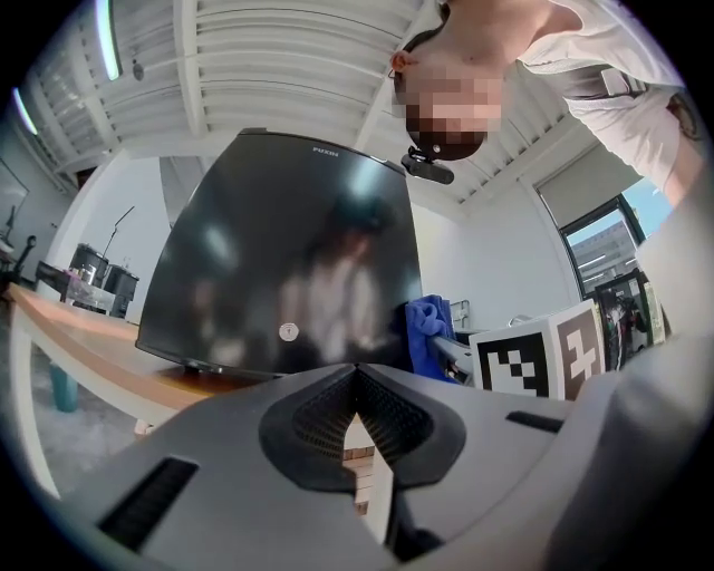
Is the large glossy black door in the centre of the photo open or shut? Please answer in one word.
Shut
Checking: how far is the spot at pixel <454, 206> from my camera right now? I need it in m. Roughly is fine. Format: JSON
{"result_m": 2.4}
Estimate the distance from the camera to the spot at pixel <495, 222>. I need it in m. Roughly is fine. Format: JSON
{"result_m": 1.9}
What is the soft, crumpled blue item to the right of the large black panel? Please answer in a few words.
A blue cloth
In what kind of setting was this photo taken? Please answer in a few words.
An indoor workshop or laboratory
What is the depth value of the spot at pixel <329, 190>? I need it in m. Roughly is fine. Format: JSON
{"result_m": 0.3}
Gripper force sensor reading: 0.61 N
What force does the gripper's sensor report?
The gripper's sensor reports a force of 0.61 N.
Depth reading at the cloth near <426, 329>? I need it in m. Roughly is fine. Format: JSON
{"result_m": 0.2}
